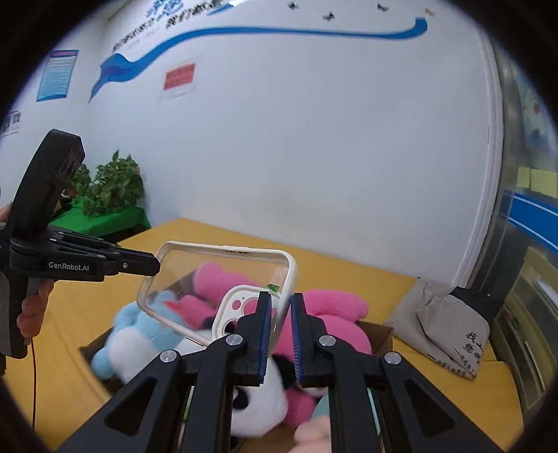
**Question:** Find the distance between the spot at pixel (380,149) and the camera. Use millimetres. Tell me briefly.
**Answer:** The spot at pixel (380,149) sits about 623 millimeters away.

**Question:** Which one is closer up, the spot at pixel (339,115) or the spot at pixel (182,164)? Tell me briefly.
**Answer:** Going with the spot at pixel (339,115).

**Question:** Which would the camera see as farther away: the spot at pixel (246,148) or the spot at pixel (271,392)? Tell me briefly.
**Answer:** The spot at pixel (246,148), it's more distant.

